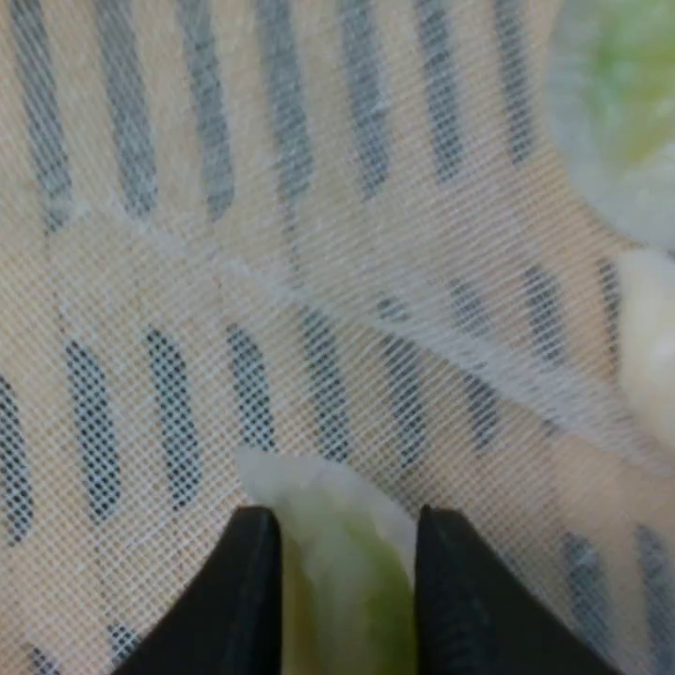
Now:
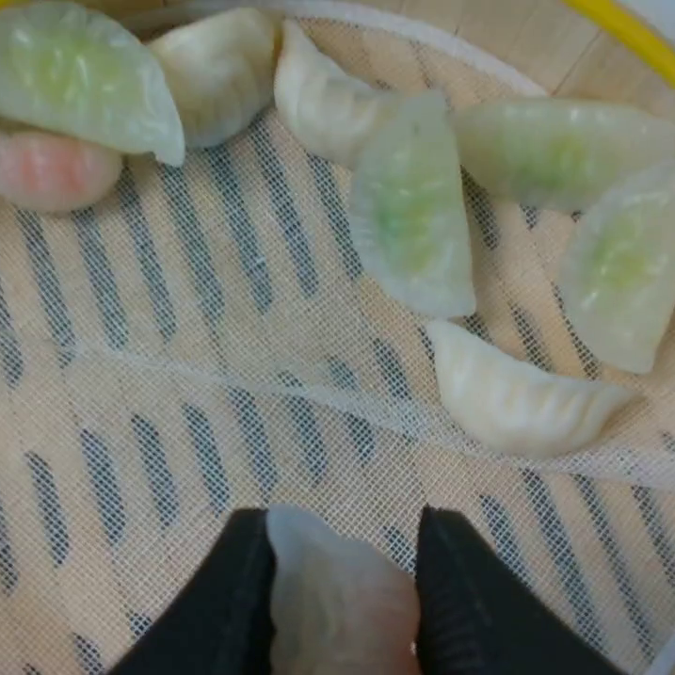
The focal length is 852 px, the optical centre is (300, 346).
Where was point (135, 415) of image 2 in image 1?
[153, 330]
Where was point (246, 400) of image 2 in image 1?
[326, 333]
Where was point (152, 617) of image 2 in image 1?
[143, 634]
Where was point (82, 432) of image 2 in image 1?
[69, 345]
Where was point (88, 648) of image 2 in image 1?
[49, 667]
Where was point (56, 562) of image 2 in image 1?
[11, 538]
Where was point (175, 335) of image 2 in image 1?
[231, 210]
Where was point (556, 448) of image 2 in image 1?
out of view
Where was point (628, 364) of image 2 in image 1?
out of view
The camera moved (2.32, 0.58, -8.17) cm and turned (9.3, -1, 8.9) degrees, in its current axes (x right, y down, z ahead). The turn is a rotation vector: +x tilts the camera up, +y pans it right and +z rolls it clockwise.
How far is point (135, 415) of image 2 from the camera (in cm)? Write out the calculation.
Match in image 1: (153, 330)
Lens distortion: small
Corrected for the turn = (153, 330) rotated by (-9.3, 1, -8.9) degrees = (177, 491)
Parallax in y = 491 - 415 = 76 px
Pixels from centre = 491 - 346 = 145 px
Depth = (focal length * move down - pixels from centre * move ahead) / parallax = (852 * 0.58 - 145 * (-8.17)) / 76 = (494.16 - (-1184.65)) / 76 = 1678.81 / 76 = 22.1 cm
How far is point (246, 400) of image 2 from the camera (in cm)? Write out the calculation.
Match in image 1: (326, 333)
Lens distortion: small
Corrected for the turn = (326, 333) rotated by (-9.3, 1, -8.9) degrees = (350, 467)
Parallax in x = 350 - 246 = 104 px
Pixels from centre = 350 - 300 = 50 px
Depth = (focal length * move right - pixels from centre * move ahead) / parallax = (852 * 2.32 - 50 * (-8.17)) / 104 = (1976.64 - (-408.5)) / 104 = 2385.14 / 104 = 22.9 cm
